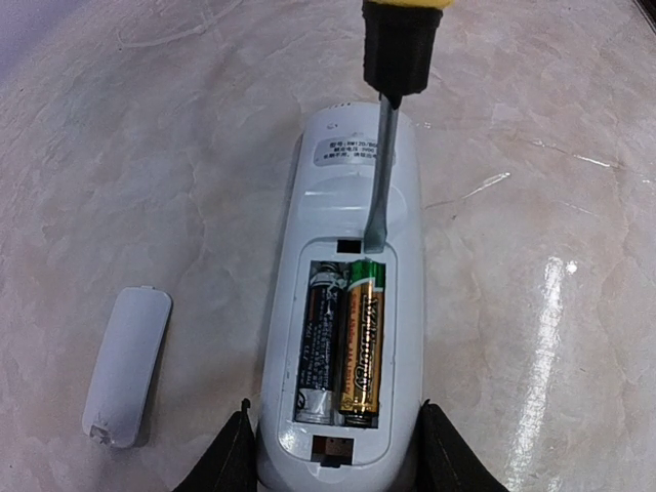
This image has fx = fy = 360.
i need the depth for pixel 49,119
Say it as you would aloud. twenty-one centimetres
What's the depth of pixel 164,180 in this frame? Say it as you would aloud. sixteen centimetres
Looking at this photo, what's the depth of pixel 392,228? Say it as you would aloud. eleven centimetres
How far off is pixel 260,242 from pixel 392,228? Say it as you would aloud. five centimetres
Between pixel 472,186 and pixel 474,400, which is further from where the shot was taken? pixel 472,186
